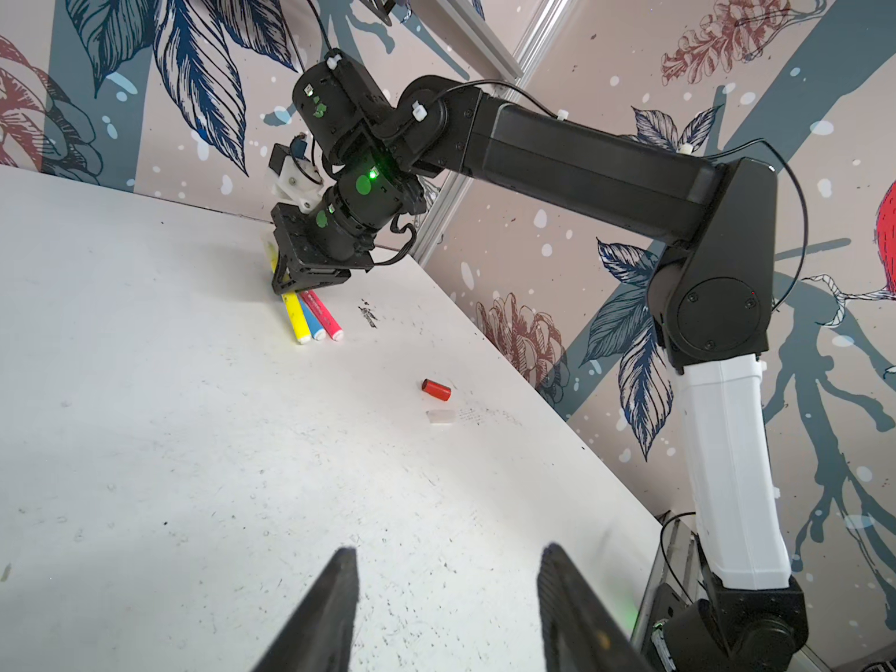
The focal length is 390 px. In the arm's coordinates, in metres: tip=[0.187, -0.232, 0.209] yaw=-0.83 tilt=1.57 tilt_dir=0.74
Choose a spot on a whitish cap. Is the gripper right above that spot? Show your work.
Whitish cap: at (441, 416)
Going straight down, the gripper lands: below the image
Offset right in the image ~ 0.112 m
Offset up in the image ~ 0.340 m
Image right, in the arm's axes = (cos(yaw), sin(yaw)) = (cos(-0.83), sin(-0.83)) = (0.675, -0.738)
Image up, in the arm's axes = (-sin(yaw), cos(yaw)) = (0.738, 0.675)
Move = offset right * image right + offset up * image up = 0.112 * (0.675, -0.738) + 0.340 * (0.738, 0.675) = (0.327, 0.147) m
Goal = tip + move = (0.187, -0.232) + (0.327, 0.147) = (0.514, -0.085) m
Distance to move = sqrt(0.327**2 + 0.147**2) = 0.359 m
Lined up (within 0.02 m)? 0.359 >= 0.02, so no
